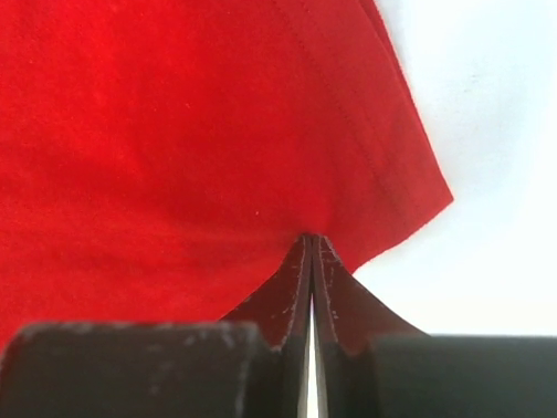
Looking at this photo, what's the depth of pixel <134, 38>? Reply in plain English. Pixel <134, 38> sits 4.6 inches from the camera.
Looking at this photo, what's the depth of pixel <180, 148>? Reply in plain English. Pixel <180, 148> sits 5.2 inches from the camera.
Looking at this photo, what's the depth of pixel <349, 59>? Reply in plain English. Pixel <349, 59> sits 5.0 inches from the camera.
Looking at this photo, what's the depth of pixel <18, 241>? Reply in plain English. Pixel <18, 241> sits 5.6 inches from the camera.
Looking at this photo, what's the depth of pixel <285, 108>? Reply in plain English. Pixel <285, 108> sits 5.1 inches from the camera.
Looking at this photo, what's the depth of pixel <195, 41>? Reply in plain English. Pixel <195, 41> sits 4.7 inches from the camera.
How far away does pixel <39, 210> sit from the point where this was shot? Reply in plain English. Pixel <39, 210> lies at roughly 5.4 inches from the camera.
